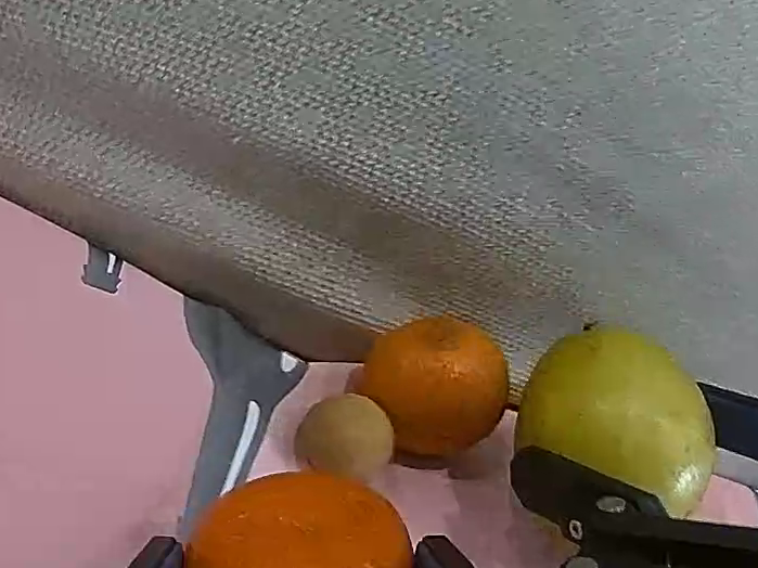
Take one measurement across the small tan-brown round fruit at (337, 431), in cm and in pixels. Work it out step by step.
True size ≈ 2.9 cm
Opposite edges: (300, 422), (394, 446)
Size in pixels = √((394 - 300)² + (446 - 422)²) = 97 px
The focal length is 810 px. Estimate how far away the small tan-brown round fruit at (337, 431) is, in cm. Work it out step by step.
Depth = focal length · true size / size in pixels = 810 · 2.9 / 97 = 24.2 cm
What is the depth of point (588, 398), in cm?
22.4
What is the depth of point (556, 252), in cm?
24.7
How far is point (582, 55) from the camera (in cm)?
20.7
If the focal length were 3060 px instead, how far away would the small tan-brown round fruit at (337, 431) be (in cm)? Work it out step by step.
Depth = focal length · true size / size in pixels = 3060 · 2.9 / 97 = 91.5 cm
